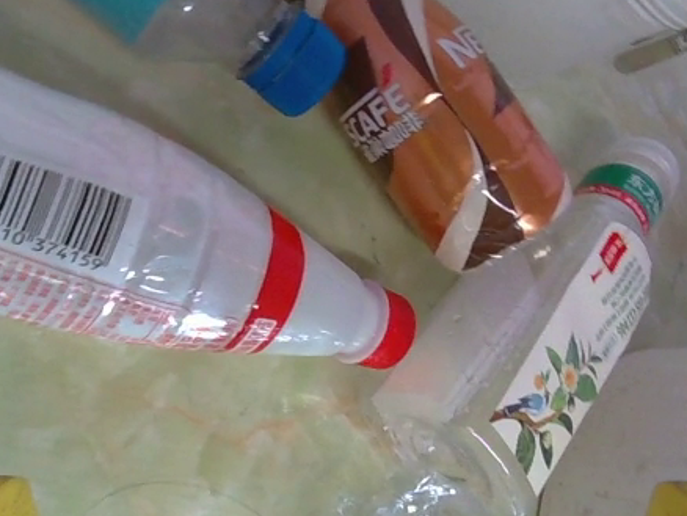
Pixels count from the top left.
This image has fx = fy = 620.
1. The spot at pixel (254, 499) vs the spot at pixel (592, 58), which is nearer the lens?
The spot at pixel (254, 499)
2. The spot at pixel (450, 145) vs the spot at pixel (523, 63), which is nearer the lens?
The spot at pixel (450, 145)
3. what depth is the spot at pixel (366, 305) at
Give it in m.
Approx. 0.207m
